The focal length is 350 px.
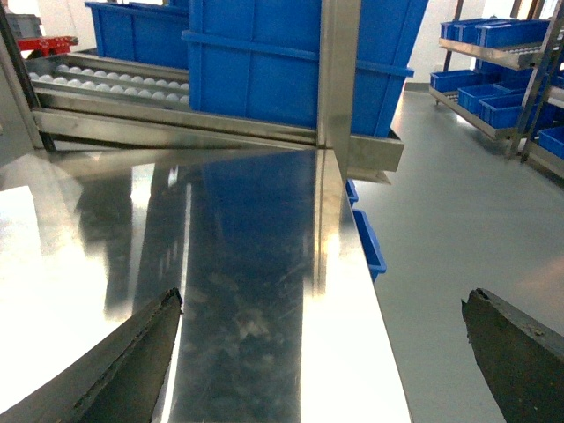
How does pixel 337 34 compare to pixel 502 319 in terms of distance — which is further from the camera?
pixel 337 34

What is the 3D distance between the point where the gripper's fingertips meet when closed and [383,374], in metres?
0.212

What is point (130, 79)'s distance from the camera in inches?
41.46

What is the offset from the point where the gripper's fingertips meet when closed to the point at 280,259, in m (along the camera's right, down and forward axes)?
(-0.018, 0.024, 0.305)

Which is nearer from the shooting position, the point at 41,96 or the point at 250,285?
the point at 250,285

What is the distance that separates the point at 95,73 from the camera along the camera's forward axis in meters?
1.035

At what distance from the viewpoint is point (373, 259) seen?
1109mm

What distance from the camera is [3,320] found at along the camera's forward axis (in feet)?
1.046

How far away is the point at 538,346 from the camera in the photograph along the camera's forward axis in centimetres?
7.2

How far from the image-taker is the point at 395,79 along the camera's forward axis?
0.734m

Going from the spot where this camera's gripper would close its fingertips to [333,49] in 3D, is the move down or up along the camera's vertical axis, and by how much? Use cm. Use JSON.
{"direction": "up", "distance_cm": 32.5}

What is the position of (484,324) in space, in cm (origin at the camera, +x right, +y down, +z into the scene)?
(5.0, 2.7, 8.9)

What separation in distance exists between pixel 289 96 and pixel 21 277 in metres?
0.587

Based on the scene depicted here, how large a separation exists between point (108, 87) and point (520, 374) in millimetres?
1089

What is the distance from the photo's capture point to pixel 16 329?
0.310 meters

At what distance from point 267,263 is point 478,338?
314 mm

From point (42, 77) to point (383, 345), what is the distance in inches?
42.39

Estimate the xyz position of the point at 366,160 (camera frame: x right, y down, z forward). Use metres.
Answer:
(0.176, -0.131, 0.796)

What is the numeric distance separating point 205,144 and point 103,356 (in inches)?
27.77

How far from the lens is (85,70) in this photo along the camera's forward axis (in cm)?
106.3

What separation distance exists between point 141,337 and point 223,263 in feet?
1.050

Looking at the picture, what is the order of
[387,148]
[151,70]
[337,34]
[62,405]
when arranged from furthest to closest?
[151,70]
[387,148]
[337,34]
[62,405]

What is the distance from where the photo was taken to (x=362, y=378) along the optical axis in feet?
0.892

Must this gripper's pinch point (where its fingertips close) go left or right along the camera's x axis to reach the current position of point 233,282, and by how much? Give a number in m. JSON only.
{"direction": "left", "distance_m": 0.066}

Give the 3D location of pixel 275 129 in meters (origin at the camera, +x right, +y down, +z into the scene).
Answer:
(-0.028, -0.191, 0.756)

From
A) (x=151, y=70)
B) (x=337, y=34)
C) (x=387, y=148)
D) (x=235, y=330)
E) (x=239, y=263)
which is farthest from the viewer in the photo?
(x=151, y=70)
